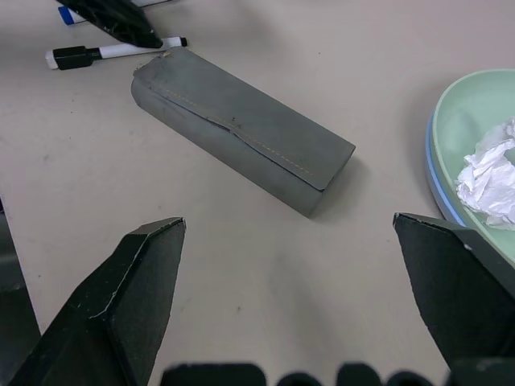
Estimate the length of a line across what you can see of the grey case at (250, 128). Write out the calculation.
Actual size ~ 11.4 cm
Edge pixels: (148, 63), (331, 181)
Size in pixels = sqrt((331 - 148)**2 + (181 - 63)**2) = 218 px
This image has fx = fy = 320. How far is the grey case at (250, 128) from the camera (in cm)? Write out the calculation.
Depth = focal length * actual size / size in pixels = 320 * 11.4 / 218 = 16.7 cm
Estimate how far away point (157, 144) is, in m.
0.172
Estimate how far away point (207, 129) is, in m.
0.160
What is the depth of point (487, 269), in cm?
6.2
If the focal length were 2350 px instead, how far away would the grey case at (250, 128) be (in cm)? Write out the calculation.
Depth = focal length * actual size / size in pixels = 2350 * 11.4 / 218 = 122.9 cm
